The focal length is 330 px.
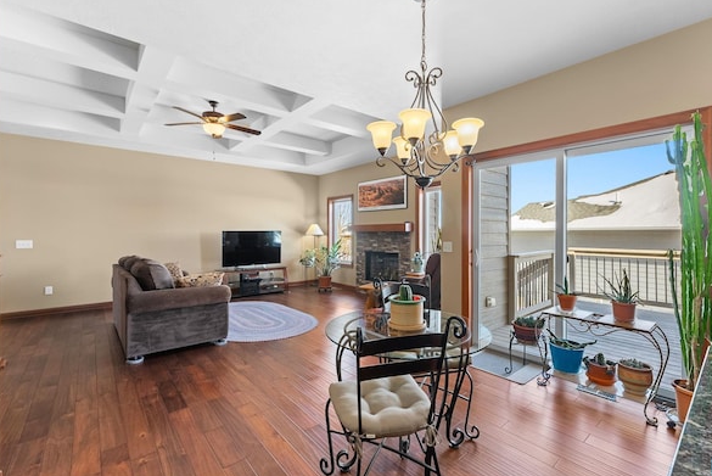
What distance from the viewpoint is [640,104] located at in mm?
2429

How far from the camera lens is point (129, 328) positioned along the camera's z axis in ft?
10.4

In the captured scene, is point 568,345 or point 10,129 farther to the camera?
point 10,129

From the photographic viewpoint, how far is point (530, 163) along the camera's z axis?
3.21m

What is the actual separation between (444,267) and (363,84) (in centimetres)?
212

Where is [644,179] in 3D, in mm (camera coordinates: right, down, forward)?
(2299, -462, 2578)

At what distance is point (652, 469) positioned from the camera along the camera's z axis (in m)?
1.71

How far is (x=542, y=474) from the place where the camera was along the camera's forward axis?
1.70 m

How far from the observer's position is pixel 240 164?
6792 mm

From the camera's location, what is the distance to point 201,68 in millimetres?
3334

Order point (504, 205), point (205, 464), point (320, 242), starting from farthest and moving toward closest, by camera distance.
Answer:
point (320, 242) → point (504, 205) → point (205, 464)

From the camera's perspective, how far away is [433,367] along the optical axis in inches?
58.3

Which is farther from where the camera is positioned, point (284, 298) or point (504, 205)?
point (284, 298)

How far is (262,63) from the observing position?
102 inches

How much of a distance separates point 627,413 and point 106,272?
695 cm

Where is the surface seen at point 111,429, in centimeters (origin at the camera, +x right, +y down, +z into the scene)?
(-159, 125, 214)

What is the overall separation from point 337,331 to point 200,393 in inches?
53.5

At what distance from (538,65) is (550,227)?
141cm

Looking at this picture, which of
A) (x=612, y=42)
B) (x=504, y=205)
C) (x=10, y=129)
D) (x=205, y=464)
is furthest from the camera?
(x=10, y=129)

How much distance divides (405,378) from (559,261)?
2011 millimetres

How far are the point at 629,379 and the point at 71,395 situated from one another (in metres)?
4.26

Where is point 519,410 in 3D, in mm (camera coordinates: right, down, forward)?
(1182, 1251, 2317)

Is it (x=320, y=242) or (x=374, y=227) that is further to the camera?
(x=320, y=242)
